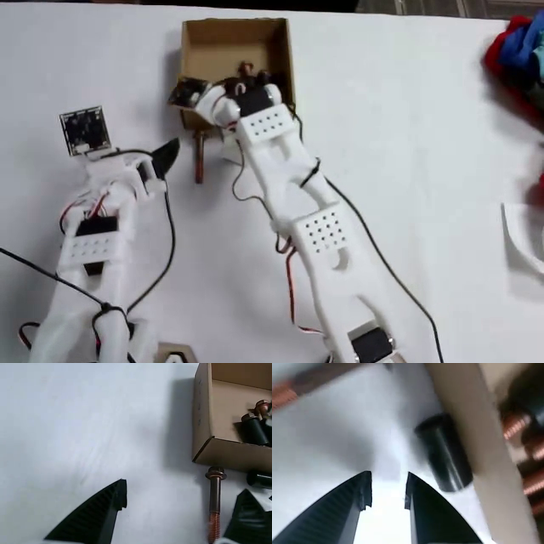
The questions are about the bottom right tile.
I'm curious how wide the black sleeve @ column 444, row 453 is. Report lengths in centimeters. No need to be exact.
2
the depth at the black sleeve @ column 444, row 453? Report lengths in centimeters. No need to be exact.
11
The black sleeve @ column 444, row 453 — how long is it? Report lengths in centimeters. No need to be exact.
4
